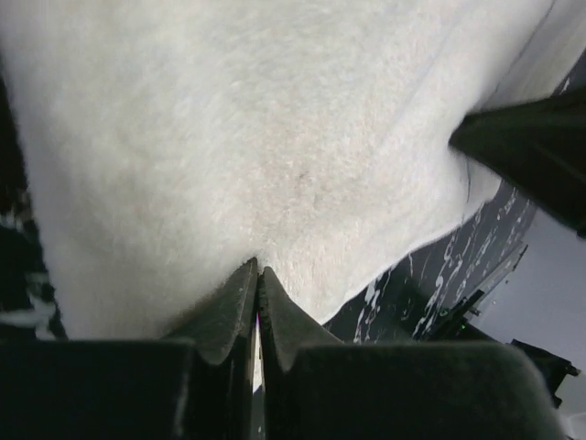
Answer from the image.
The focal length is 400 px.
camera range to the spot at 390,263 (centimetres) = 22.4
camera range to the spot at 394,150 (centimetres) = 17.3
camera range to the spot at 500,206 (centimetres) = 45.3
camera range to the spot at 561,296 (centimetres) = 74.0
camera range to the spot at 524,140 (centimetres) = 21.1
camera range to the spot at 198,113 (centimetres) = 9.5
